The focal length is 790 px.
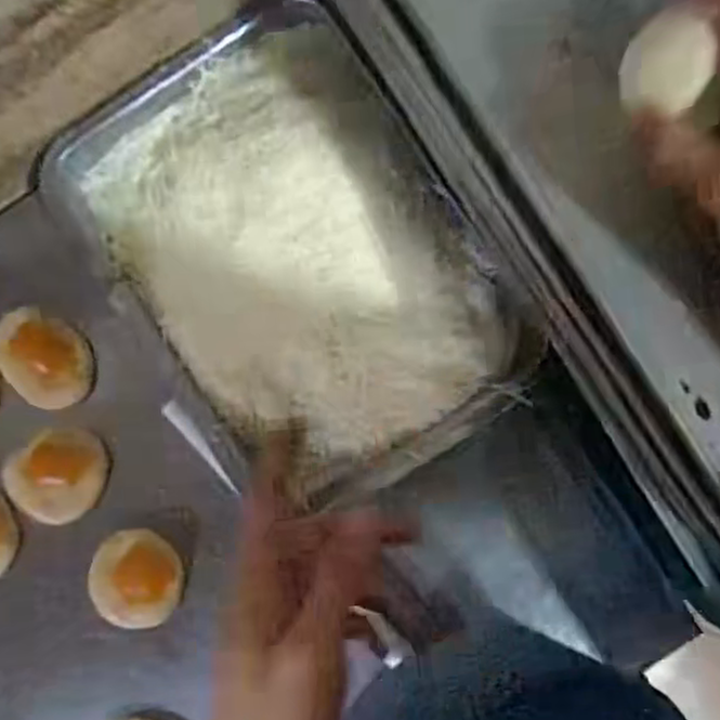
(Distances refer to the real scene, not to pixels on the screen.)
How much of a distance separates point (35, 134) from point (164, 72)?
106 mm

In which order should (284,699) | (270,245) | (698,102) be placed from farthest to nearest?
(270,245)
(698,102)
(284,699)

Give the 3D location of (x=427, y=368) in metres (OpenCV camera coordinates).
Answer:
(0.048, 0.008, 0.574)

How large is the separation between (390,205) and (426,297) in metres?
0.069

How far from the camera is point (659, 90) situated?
340 mm

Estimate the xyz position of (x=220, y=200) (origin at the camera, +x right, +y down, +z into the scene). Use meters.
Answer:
(-0.099, -0.111, 0.566)

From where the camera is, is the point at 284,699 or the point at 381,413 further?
the point at 381,413

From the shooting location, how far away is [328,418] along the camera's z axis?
0.583 metres

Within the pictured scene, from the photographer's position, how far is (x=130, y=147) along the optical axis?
0.603m

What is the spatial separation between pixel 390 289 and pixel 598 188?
18.3 centimetres

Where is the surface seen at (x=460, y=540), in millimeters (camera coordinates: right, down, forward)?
(76, 137, 583)

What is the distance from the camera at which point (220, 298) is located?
0.569m

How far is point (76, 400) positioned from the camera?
0.598m

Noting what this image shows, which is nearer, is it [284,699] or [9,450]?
[284,699]

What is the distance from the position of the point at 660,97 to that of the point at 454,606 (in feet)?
1.252

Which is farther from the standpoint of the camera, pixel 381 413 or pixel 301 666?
pixel 381 413

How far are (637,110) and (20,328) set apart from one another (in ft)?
1.507

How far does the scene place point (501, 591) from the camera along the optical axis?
0.583 metres

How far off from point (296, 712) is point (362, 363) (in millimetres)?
322

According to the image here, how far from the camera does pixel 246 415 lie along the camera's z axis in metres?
0.564

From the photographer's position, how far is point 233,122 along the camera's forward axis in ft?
1.864

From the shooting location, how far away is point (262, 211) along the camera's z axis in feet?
1.838

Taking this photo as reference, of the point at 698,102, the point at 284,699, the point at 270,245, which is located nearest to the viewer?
the point at 284,699
